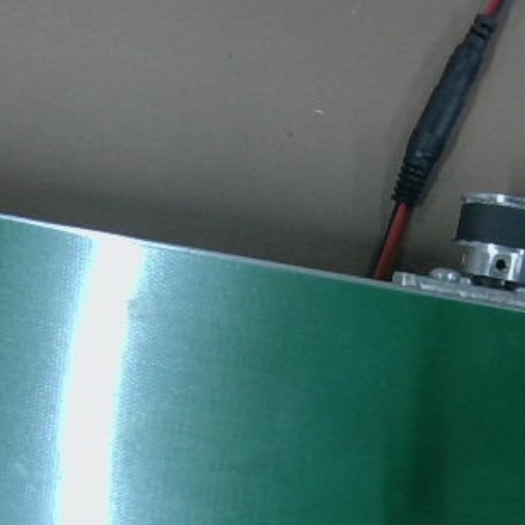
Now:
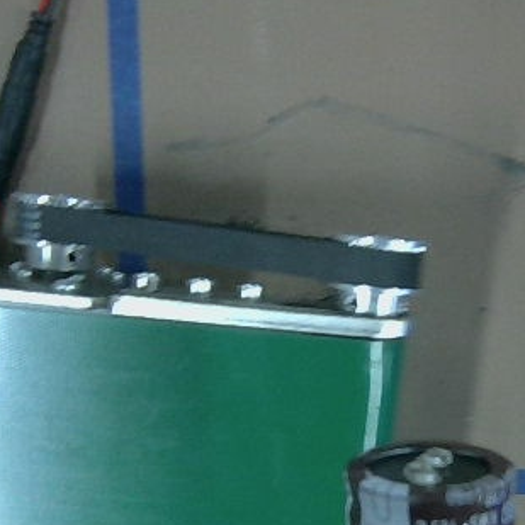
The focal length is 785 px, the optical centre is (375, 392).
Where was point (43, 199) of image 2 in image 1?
[500, 199]
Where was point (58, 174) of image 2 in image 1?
[469, 186]
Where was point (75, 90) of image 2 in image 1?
[502, 100]
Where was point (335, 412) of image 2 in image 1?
out of view
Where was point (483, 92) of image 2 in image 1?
out of view
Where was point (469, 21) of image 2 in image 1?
out of view
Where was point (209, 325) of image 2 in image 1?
out of view
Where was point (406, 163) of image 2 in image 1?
out of view
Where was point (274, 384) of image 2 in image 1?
out of view
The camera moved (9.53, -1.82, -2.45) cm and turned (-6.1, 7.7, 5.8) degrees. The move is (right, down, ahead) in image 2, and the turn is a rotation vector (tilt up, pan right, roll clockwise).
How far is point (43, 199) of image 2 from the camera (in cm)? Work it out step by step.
Match in image 1: (500, 199)
Lens distortion: small
Without the rotation = (500, 199) rotated by (6.1, -7.7, -5.8) degrees = (371, 104)
Disparity in x = 371 - 43 = 328 px
Pixels from centre = 371 - 375 = -4 px
Depth = (focal length * move right - pixels from centre * move ahead) / disparity = (785 * 9.53 - (-4) * (-2.45)) / 328 = (7481.05 - 9.8) / 328 = 7471.25 / 328 = 22.8 cm
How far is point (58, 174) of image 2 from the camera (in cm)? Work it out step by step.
Match in image 1: (469, 186)
Lens distortion: small
Without the rotation = (469, 186) rotated by (6.1, -7.7, -5.8) degrees = (338, 92)
Disparity in x = 338 - 58 = 280 px
Pixels from centre = 338 - 375 = -37 px
Depth = (focal length * move right - pixels from centre * move ahead) / disparity = (785 * 9.53 - (-37) * (-2.45)) / 280 = (7481.05 - 90.65) / 280 = 7390.4 / 280 = 26.4 cm
